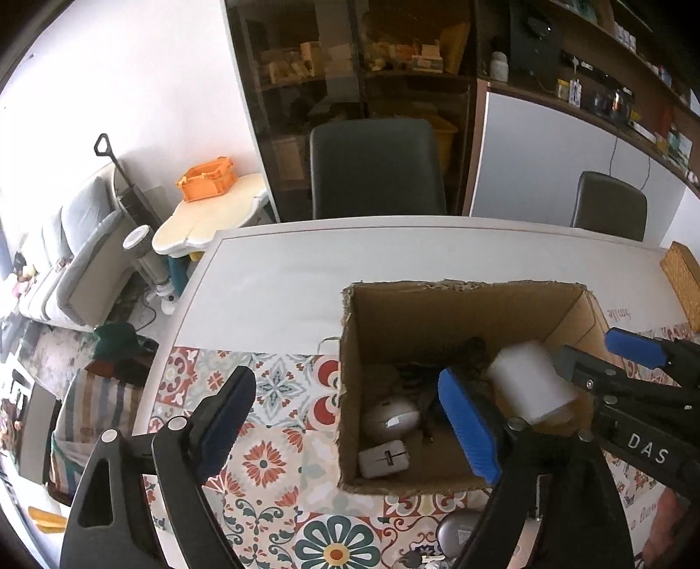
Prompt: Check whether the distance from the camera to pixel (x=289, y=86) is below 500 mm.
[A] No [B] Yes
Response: [A] No

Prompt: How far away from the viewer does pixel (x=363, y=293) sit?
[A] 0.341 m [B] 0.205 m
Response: [B] 0.205 m

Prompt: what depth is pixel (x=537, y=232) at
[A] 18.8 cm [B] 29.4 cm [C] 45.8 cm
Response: [C] 45.8 cm

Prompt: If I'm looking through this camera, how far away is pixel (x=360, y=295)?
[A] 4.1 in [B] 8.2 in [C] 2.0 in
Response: [B] 8.2 in

